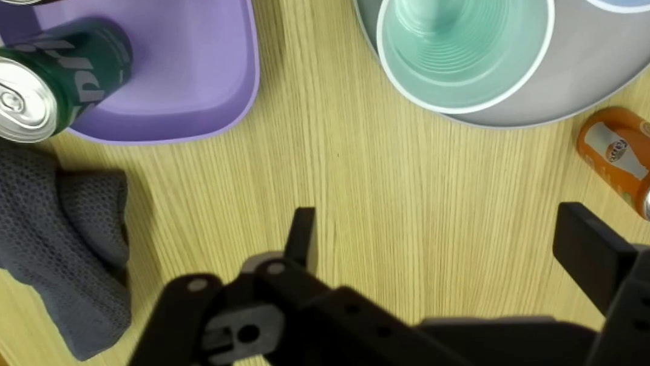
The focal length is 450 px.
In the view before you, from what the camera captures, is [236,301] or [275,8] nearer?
[236,301]

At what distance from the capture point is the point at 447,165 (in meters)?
0.396

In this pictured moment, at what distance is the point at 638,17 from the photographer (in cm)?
32.7

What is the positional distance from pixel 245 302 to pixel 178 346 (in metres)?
0.025

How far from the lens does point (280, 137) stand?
389mm

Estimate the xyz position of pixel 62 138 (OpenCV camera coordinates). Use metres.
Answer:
(-0.226, -0.038, 0.398)

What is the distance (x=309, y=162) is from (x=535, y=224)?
228mm

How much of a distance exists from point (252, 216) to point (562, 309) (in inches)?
13.81

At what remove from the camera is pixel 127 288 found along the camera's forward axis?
0.475m

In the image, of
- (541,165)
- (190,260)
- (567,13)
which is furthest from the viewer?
(190,260)

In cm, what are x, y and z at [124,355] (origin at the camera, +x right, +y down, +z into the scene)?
(-22.8, 19.7, 52.8)

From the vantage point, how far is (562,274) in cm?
45.2

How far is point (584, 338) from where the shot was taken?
0.296 ft

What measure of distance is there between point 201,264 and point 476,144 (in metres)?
0.294

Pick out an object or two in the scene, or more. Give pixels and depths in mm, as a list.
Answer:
- orange Fanta can [646,164]: 302 mm
- green cup [467,38]: 309 mm
- green Sprite can [76,74]: 284 mm
- purple tray [204,87]: 371 mm

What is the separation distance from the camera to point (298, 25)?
1.125 ft

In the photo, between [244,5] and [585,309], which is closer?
[244,5]

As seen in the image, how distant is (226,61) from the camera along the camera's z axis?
359 mm
